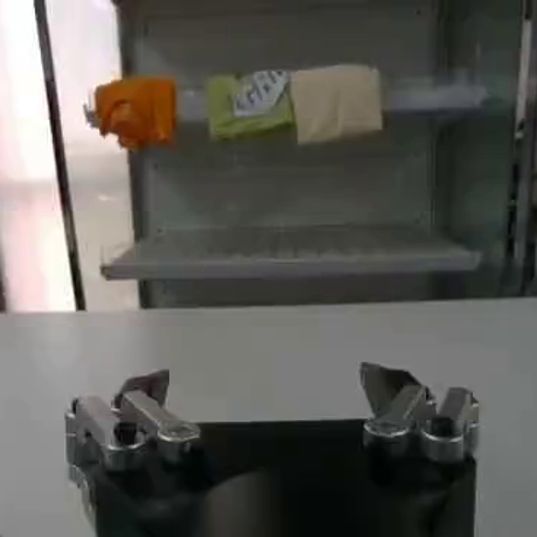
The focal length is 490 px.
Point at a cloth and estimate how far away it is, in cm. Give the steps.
Pixel: (336, 92)
Opposite edges: (294, 108), (379, 97)
Size in the image = sqrt((379 - 294)^2 + (108 - 97)^2) = 86 px
Physical size ≈ 18.8 cm
Depth = focal length * physical size / size in the image = 490 * 18.8 / 86 = 107.1 cm
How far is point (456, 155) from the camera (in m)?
1.33
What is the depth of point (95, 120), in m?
1.13
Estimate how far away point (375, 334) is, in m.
0.52
